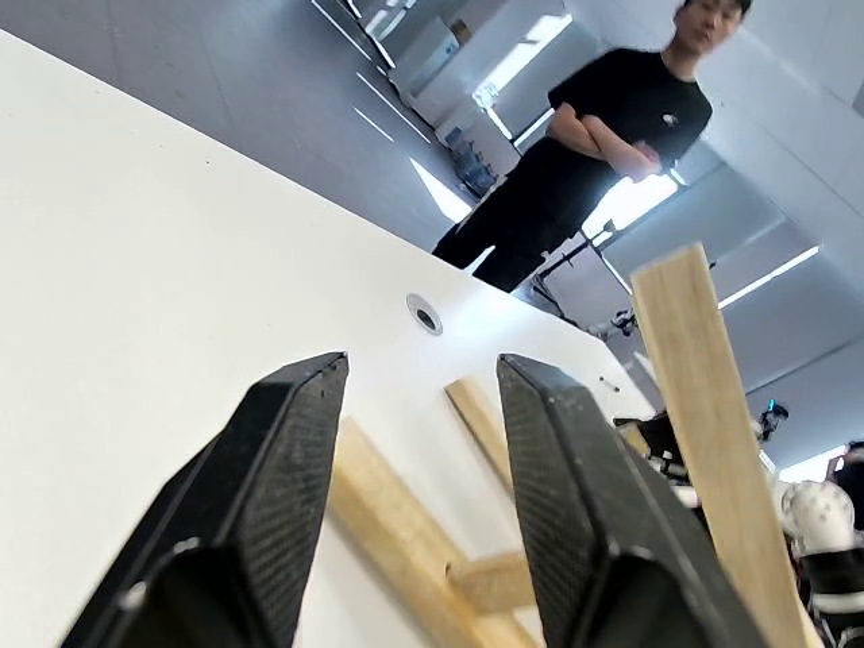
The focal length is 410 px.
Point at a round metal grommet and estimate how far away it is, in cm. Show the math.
Position in the image: (421, 309)
Endpoints: (407, 297), (442, 331)
Span in the image = sqrt((442 - 407)**2 + (331 - 297)**2) = 49 px
Actual span ~ 6.1 cm
Depth = focal length * actual span / span in the image = 410 * 6.1 / 49 = 51.0 cm
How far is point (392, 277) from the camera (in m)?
0.51
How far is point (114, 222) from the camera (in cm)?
25.5
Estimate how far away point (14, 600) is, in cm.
12.8
